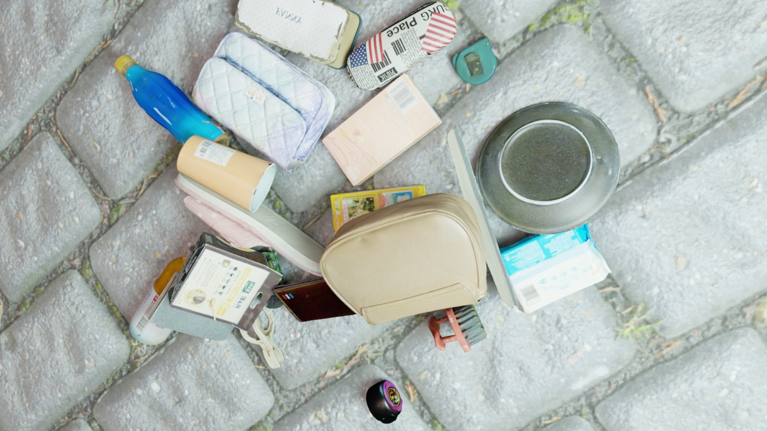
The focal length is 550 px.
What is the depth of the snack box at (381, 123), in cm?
78.6
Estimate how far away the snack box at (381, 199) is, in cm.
80.3
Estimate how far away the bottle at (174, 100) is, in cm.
86.0
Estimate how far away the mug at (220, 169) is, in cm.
78.9
